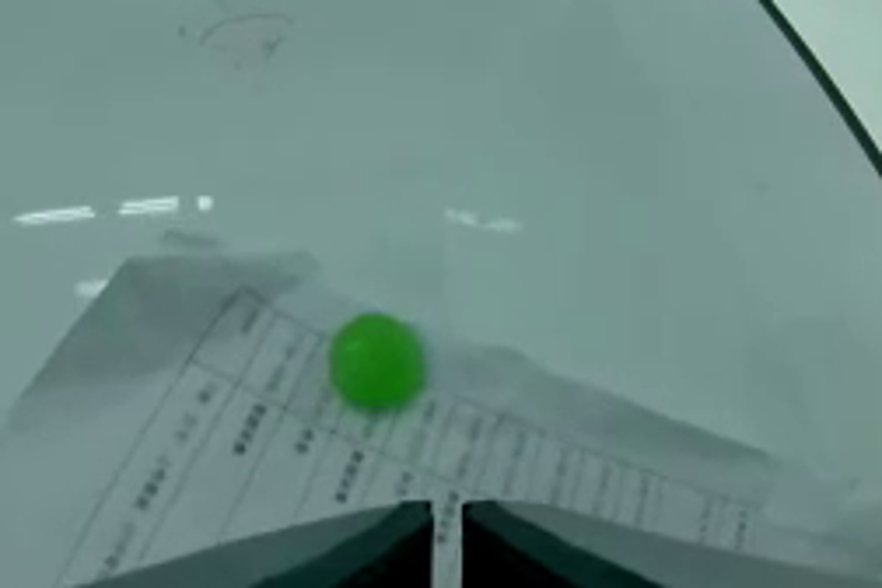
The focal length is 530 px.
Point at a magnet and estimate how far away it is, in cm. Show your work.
Location: (372, 369)
Edges: (378, 313), (378, 414)
Size in the image = 414 - 313 = 101 px
Real size: about 3.2 cm
Depth = focal length * real size / size in the image = 530 * 3.2 / 101 = 16.8 cm
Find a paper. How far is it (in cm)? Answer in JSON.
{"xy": [201, 404], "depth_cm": 14.6}
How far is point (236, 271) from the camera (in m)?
0.170
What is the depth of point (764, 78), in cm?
35.0
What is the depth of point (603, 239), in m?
0.224
